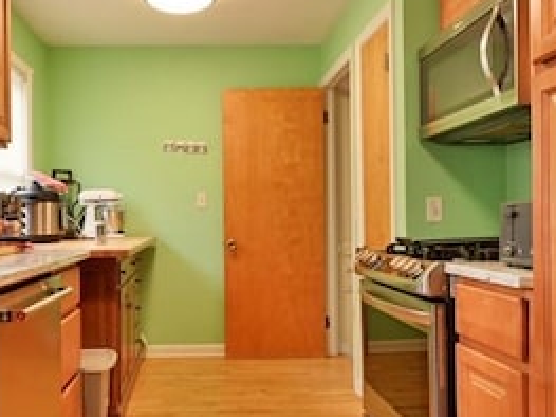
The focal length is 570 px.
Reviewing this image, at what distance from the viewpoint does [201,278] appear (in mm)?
4501

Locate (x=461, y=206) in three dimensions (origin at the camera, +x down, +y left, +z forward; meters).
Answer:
(-0.01, -0.83, 2.82)

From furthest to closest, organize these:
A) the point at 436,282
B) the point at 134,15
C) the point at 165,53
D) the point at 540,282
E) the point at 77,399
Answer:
the point at 165,53, the point at 134,15, the point at 77,399, the point at 436,282, the point at 540,282

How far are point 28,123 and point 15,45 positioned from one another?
20.7 inches

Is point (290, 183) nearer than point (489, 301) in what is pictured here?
No

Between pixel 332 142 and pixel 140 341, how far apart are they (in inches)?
83.7

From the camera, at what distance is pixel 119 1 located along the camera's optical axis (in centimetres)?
353

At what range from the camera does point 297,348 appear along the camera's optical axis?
4356 mm

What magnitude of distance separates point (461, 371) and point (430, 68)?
1.44 meters

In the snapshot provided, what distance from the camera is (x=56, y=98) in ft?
14.2

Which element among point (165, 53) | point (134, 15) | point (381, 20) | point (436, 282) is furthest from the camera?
point (165, 53)

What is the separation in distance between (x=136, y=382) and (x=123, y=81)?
91.2 inches

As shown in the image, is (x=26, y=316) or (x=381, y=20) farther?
(x=381, y=20)

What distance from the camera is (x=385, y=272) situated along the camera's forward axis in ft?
7.18

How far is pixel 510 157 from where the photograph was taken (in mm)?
2808

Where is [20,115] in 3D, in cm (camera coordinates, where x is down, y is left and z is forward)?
(-64, 180, 375)

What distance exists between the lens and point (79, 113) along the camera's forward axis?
4.37 metres

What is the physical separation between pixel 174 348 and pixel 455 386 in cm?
296

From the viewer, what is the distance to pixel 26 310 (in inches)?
60.1

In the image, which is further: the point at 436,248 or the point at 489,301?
the point at 436,248

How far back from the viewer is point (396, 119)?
2895mm

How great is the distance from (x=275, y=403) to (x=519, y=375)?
197 cm

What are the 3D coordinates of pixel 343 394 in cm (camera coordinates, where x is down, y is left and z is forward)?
(111, -36, 347)
